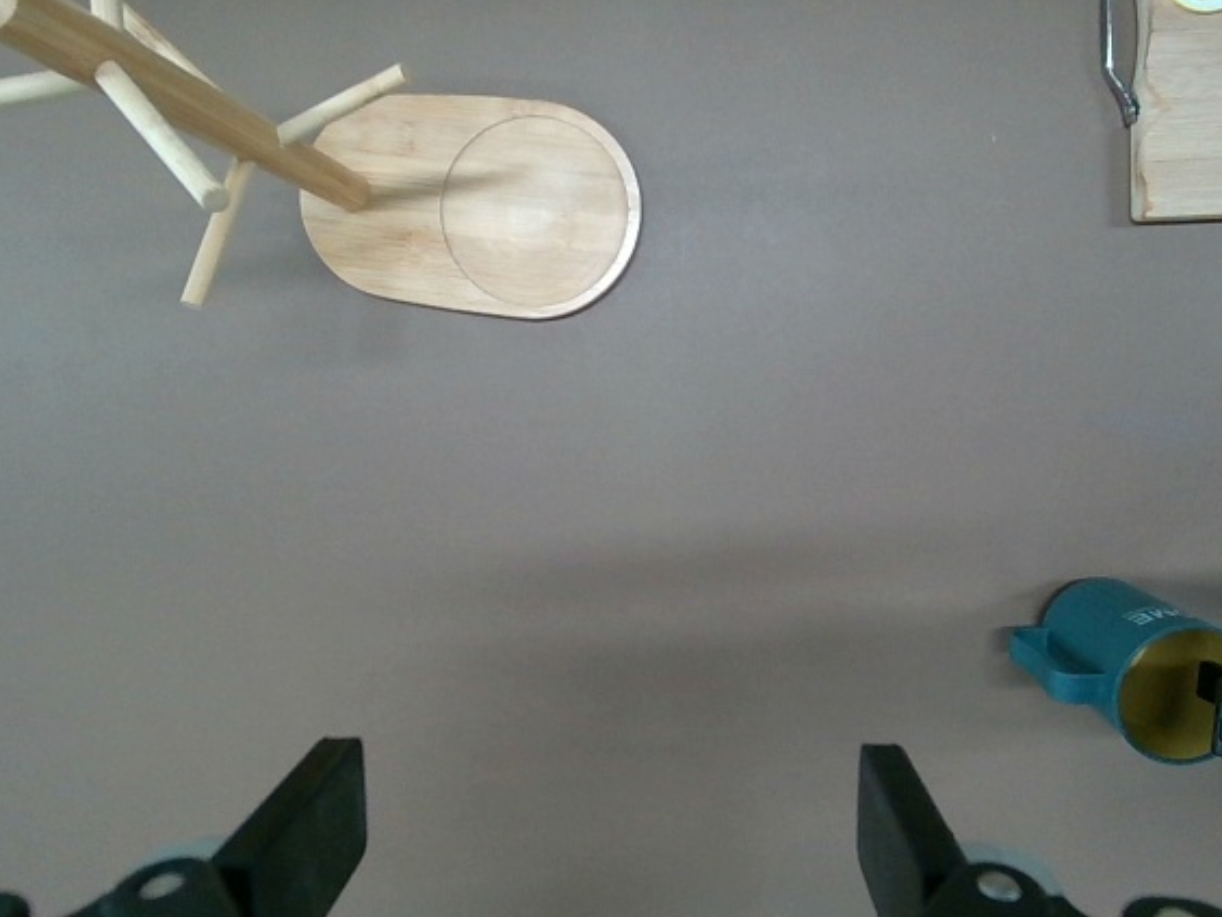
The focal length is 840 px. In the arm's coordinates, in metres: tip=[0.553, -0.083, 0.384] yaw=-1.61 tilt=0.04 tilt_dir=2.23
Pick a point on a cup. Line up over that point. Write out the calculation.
Cup: at (1116, 649)
Going straight down, the gripper lands at: (669, 468)
Gap right in the picture: about 0.249 m
Gap up in the picture: about -0.091 m
Picture right, in the arm's axes = (cos(yaw), sin(yaw)) = (cos(-1.61), sin(-1.61)) = (-0.039, -0.999)
Picture up, in the arm's axes = (-sin(yaw), cos(yaw)) = (0.999, -0.039)
Move = gap right * picture right + gap up * picture up = 0.249 * (-0.039, -0.999) + (-0.091) * (0.999, -0.039) = (-0.101, -0.245) m
Goal = tip + move = (0.553, -0.083) + (-0.101, -0.245) = (0.452, -0.328) m
Distance to move = sqrt((-0.101)^2 + (-0.245)^2) = 0.265 m
Lined up before the move (within 0.02 m)? 0.265 >= 0.02, so no
